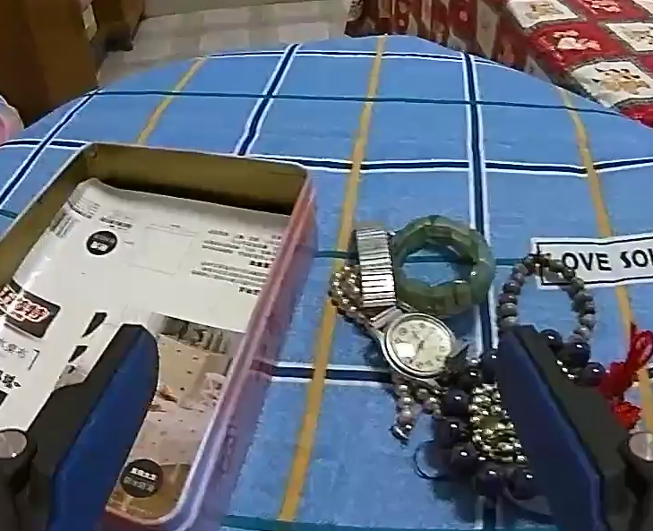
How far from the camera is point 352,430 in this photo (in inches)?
9.05

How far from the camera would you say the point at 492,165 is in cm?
34.1

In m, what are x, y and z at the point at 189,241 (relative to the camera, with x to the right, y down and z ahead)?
(-0.077, -0.013, 0.305)

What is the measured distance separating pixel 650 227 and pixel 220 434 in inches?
10.40

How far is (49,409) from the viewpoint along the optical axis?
84mm

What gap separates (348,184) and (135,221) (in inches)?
5.23

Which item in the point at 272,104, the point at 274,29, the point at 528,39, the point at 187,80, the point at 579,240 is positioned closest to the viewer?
the point at 579,240

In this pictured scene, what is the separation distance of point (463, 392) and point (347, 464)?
5.6 centimetres

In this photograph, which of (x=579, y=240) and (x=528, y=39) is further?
(x=528, y=39)

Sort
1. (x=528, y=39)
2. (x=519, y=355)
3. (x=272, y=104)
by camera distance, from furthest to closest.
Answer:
(x=528, y=39) > (x=272, y=104) > (x=519, y=355)

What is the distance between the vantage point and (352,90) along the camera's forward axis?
0.41 metres

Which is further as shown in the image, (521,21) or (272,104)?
(521,21)

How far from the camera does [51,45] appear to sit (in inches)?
43.40

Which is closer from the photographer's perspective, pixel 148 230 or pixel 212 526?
pixel 212 526

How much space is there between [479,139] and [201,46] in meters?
1.74

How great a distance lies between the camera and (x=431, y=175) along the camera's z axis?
0.34m

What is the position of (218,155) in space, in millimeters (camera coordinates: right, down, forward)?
(-60, -60, 294)

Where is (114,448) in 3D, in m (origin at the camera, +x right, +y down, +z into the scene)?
(-0.038, 0.034, 0.090)

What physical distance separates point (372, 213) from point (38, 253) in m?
0.20

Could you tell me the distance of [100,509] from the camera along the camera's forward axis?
8.1 cm

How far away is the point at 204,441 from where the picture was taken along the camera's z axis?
0.18 m

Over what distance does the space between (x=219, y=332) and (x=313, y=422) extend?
6.6cm

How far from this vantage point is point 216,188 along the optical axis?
31.2 centimetres
